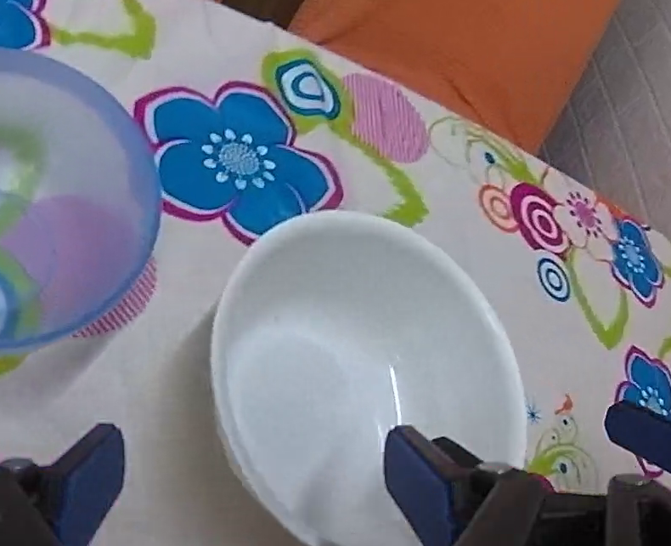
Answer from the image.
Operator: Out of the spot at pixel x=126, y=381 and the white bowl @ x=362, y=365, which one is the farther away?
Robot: The white bowl @ x=362, y=365
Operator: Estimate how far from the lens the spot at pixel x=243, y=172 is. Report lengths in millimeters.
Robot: 256 millimeters
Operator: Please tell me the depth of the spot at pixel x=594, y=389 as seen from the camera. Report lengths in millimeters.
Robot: 319 millimeters
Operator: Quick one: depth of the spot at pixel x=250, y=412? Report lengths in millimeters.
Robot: 211 millimeters
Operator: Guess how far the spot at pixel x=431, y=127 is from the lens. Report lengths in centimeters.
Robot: 34.2 centimeters
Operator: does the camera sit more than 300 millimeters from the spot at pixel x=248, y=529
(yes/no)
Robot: No
